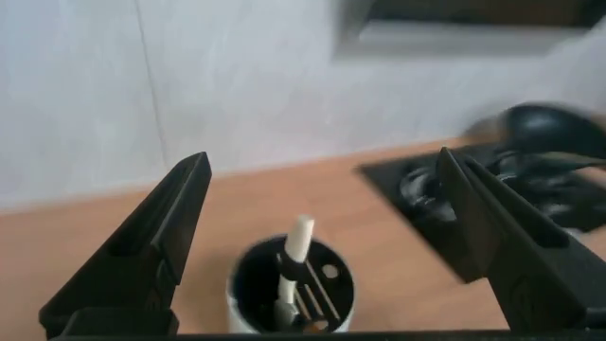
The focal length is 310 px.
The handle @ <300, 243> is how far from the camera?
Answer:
274 mm from the camera.
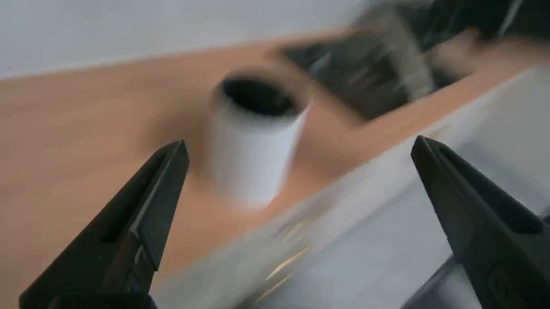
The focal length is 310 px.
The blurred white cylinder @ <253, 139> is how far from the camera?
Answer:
428 mm from the camera.
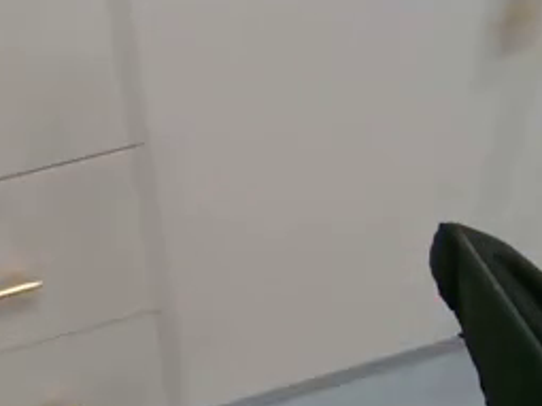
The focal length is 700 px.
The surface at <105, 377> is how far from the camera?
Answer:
854 mm from the camera.
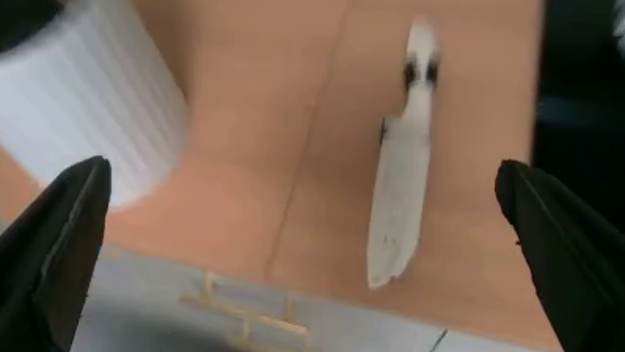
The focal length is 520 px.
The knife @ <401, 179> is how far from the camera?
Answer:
467 mm from the camera.
